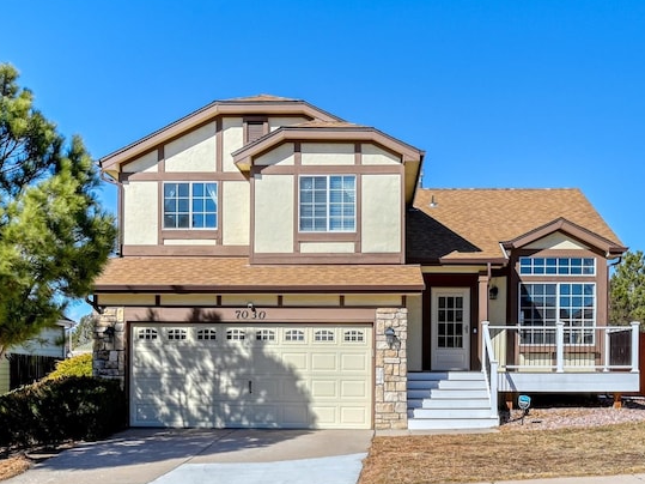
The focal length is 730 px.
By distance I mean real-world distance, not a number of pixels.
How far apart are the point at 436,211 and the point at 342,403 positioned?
6.27 metres

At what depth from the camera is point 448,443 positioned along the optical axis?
1199 centimetres

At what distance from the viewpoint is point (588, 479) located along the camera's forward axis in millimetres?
8741

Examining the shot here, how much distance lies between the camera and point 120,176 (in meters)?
16.3

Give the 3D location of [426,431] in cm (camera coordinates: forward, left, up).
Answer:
(1357, -193, -352)

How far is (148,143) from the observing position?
52.8 feet

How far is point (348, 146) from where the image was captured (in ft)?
50.0

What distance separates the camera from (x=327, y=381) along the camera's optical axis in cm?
1437

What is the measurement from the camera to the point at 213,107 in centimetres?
1619

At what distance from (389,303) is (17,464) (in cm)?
701

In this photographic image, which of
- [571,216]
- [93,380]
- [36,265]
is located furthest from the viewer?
[571,216]

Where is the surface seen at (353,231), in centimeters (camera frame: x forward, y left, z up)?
(1515, -64, 21)

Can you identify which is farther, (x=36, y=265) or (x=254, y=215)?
(x=254, y=215)

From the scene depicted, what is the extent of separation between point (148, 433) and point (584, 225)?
430 inches

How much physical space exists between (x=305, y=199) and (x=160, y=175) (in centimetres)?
339

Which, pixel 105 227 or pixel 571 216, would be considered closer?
pixel 105 227

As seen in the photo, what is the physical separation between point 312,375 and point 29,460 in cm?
533

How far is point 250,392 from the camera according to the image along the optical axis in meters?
14.5

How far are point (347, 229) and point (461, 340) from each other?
3.90 m

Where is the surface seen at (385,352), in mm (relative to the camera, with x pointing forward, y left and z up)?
(14058, -1218, -2124)

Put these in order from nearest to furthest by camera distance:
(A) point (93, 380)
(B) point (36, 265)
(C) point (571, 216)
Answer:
(B) point (36, 265)
(A) point (93, 380)
(C) point (571, 216)

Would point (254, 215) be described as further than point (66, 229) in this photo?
Yes

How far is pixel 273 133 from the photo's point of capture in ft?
49.6
